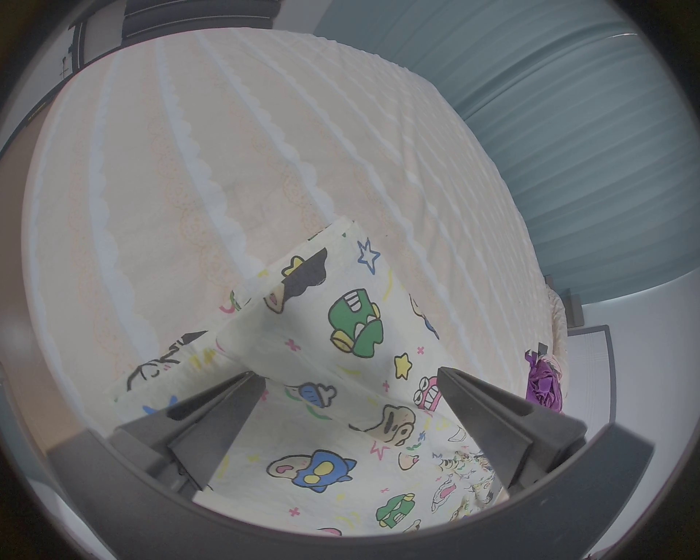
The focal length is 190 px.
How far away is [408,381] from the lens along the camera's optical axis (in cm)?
14.7

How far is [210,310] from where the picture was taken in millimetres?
91

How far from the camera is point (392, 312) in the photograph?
155mm

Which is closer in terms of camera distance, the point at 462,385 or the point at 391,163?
the point at 462,385

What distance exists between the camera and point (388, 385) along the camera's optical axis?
133 millimetres

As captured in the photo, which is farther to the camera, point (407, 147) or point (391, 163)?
point (407, 147)

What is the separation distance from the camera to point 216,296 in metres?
0.094

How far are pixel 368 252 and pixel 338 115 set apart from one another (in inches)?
7.46

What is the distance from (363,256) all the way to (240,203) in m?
0.097

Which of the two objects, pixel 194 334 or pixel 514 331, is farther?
pixel 514 331

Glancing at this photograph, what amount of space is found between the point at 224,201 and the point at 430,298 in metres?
0.199

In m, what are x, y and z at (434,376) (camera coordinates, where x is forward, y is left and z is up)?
(0.165, -0.083, -0.095)

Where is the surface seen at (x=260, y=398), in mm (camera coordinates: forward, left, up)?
(89, 50, -66)

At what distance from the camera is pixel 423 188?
23.6 centimetres

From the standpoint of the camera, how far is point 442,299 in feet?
0.654

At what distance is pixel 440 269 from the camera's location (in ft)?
0.684

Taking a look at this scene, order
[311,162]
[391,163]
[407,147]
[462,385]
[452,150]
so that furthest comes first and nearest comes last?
1. [452,150]
2. [407,147]
3. [391,163]
4. [311,162]
5. [462,385]

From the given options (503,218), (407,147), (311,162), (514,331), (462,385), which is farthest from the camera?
(503,218)

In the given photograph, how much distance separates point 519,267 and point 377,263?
592mm

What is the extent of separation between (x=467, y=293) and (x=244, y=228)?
0.870 ft

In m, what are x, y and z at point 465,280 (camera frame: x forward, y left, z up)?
(0.237, -0.161, -0.001)

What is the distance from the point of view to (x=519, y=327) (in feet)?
1.158

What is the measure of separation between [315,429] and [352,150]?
0.813 ft
